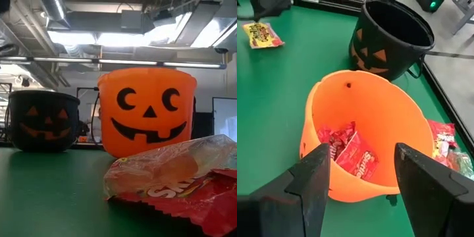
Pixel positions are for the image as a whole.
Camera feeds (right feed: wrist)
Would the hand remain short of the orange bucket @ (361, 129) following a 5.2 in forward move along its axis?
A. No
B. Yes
B
